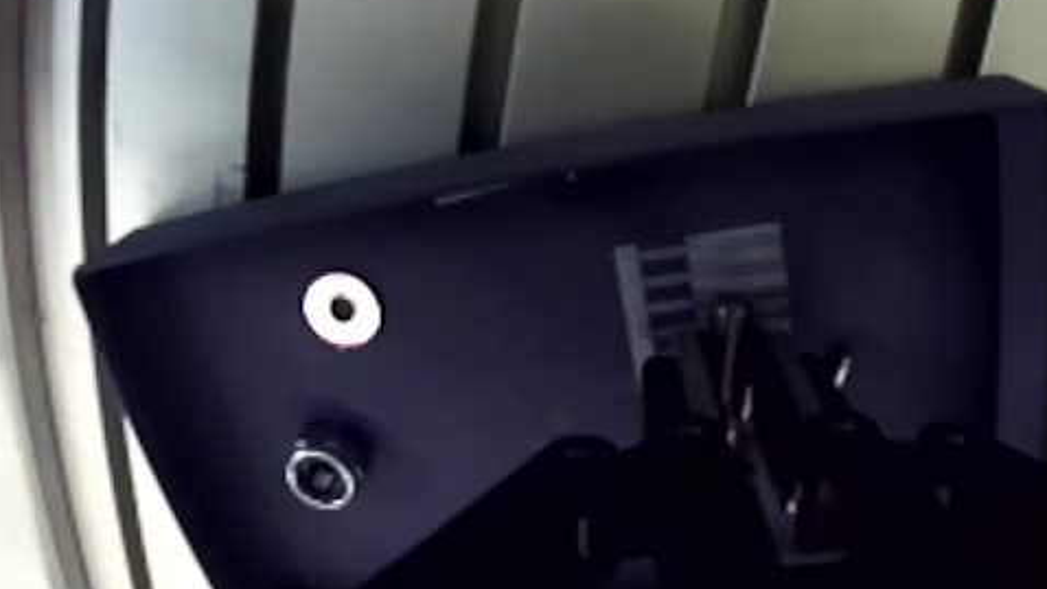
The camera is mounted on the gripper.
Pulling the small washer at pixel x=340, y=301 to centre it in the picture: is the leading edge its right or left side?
right

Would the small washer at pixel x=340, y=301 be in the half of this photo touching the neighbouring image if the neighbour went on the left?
yes

